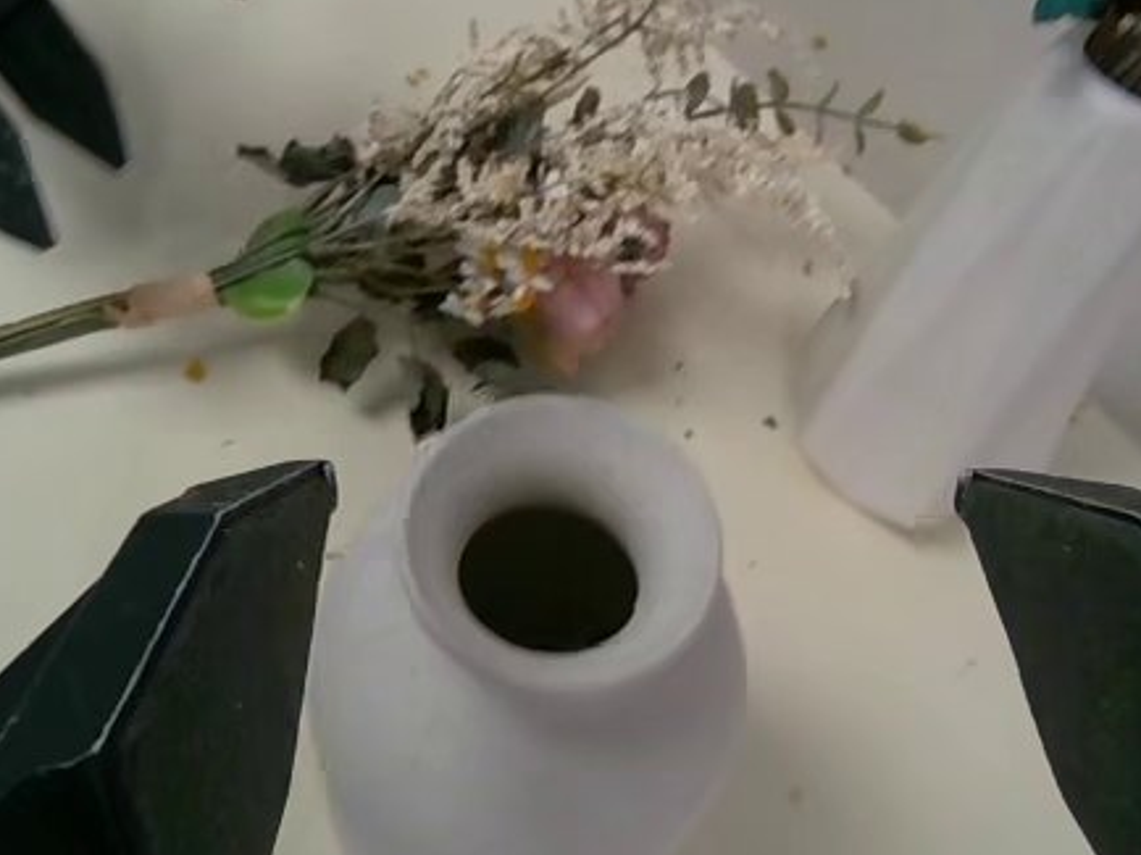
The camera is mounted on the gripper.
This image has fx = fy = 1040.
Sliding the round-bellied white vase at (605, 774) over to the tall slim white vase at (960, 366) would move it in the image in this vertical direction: up.
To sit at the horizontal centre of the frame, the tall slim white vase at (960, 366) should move left.
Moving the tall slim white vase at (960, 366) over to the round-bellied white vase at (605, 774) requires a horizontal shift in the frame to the left.
